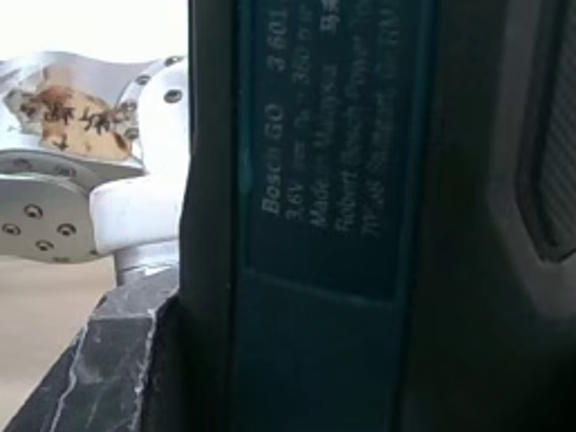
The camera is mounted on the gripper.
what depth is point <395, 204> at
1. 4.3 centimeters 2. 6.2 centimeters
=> 2
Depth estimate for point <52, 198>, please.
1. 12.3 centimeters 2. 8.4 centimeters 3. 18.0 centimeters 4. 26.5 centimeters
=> 4
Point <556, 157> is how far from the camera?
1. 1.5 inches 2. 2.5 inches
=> 2
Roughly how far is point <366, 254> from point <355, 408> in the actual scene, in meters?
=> 0.014 meters
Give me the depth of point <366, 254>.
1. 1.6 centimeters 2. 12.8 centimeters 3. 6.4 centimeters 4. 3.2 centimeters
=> 3
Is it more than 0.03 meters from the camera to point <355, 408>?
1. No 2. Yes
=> 2
